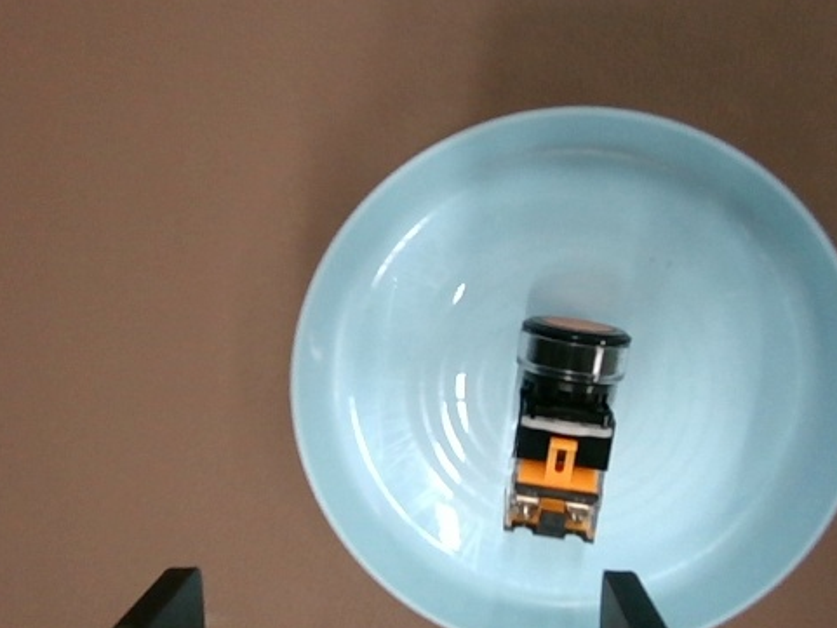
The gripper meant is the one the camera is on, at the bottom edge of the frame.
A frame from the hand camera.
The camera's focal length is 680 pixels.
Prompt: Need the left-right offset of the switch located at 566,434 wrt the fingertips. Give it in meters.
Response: 0.047 m right

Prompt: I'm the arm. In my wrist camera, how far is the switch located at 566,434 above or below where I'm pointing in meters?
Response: 0.034 m up

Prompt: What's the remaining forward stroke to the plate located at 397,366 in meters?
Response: 0.080 m

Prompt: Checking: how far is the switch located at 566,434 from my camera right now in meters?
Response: 0.204 m

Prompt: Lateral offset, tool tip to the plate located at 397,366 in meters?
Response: 0.007 m left

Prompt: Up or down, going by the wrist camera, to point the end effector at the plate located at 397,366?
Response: up

